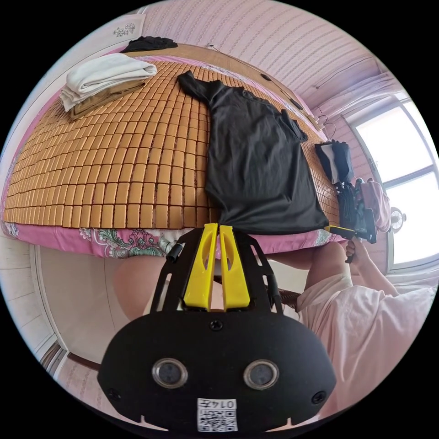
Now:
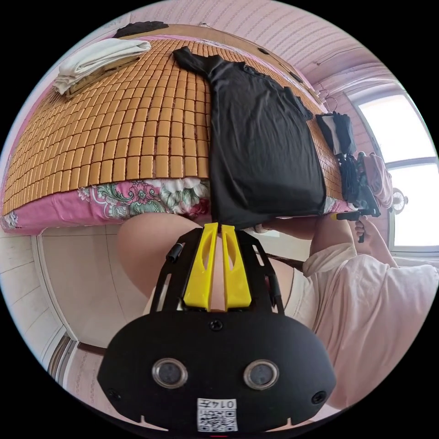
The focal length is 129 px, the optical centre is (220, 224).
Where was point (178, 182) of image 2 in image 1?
[176, 232]
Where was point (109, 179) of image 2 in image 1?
[110, 225]
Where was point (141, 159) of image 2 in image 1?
[142, 207]
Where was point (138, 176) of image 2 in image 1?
[138, 225]
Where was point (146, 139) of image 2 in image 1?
[146, 185]
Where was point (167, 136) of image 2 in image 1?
[167, 183]
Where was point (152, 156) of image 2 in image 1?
[152, 205]
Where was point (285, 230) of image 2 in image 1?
[283, 260]
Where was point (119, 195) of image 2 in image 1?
[119, 240]
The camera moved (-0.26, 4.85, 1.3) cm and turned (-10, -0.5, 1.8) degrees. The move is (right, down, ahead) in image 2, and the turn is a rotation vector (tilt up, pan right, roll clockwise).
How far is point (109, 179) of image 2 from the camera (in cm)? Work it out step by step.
Same point in image 1: (110, 225)
Lens distortion: too large to triangulate
Depth: about 15.0 cm
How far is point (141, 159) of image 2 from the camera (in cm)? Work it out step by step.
Same point in image 1: (142, 207)
Lens distortion: too large to triangulate
Depth: about 16.9 cm
